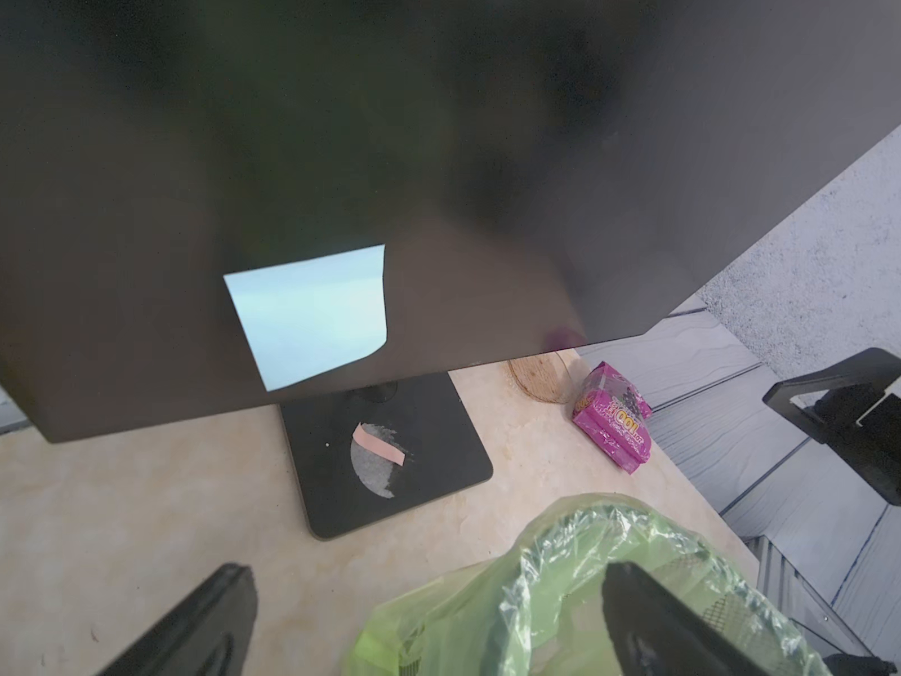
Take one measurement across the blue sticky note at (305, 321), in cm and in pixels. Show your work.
Physical size ≈ 7.6 cm
Endpoints: (244, 333), (384, 306)
Size in pixels = √((384 − 244)² + (333 − 306)²) = 143 px
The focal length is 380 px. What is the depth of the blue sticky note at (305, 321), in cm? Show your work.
Depth = focal length × physical size / size in pixels = 380 × 7.6 / 143 = 20.2 cm
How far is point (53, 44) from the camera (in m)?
0.09
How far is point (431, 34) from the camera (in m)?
0.12
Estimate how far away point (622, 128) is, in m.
0.18
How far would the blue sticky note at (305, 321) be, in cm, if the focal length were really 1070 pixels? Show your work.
Depth = focal length × physical size / size in pixels = 1070 × 7.6 / 143 = 56.9 cm
